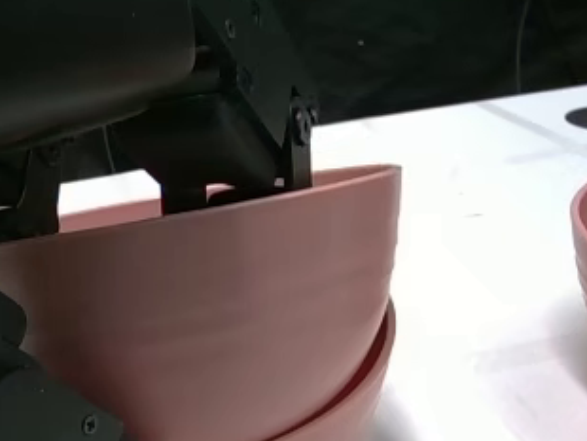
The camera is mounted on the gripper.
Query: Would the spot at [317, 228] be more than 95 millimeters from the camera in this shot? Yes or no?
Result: Yes
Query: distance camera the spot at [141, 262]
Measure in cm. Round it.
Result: 12 centimeters, roughly.
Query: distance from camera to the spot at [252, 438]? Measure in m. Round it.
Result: The camera is 0.14 meters from the spot at [252, 438].
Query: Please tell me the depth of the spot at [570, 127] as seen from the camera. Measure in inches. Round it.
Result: 21 inches, roughly.
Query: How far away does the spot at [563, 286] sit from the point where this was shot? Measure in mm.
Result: It's about 326 millimeters away.
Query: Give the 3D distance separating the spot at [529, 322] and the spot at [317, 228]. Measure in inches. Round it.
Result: Best guess: 8 inches.
